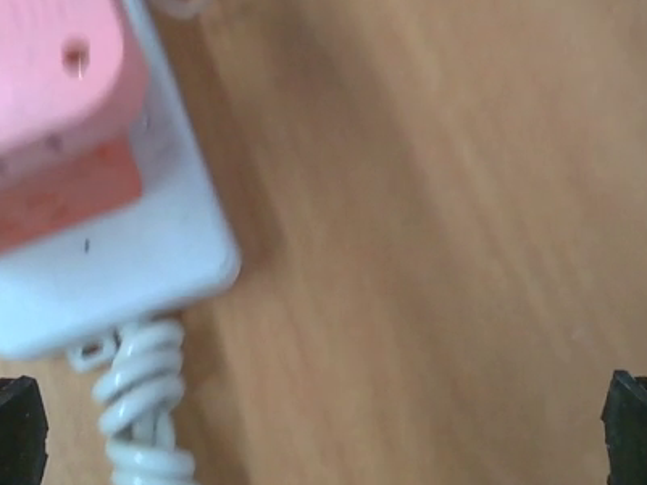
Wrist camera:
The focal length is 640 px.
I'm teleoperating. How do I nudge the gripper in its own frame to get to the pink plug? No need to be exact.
Left by 64mm / up by 40mm / forward by 53mm
